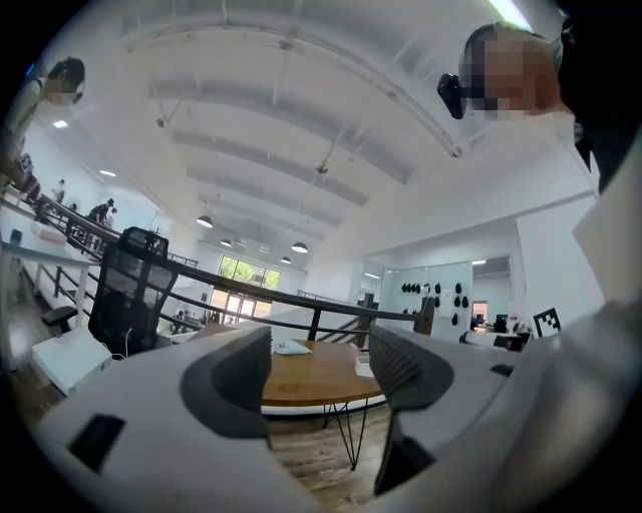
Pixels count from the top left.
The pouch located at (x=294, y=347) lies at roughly 70.1 centimetres from the camera.
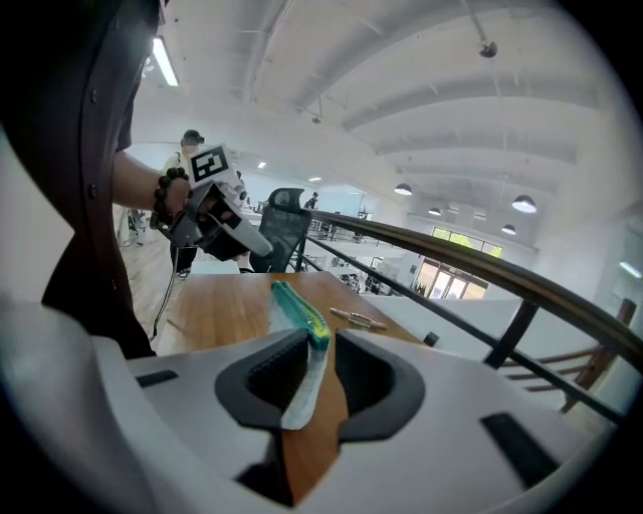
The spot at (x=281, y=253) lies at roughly 101.6 centimetres from the camera.
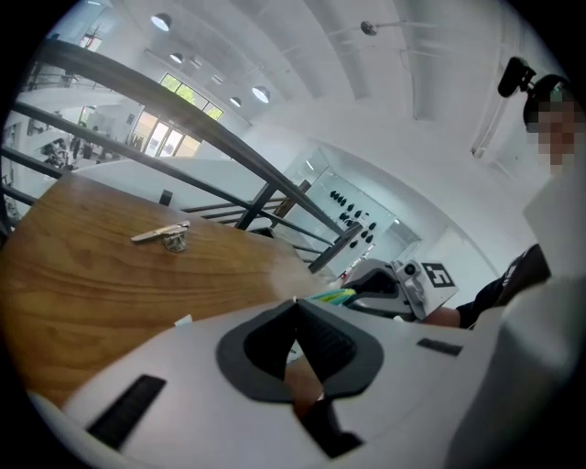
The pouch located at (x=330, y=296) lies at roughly 14.0 centimetres from the camera.
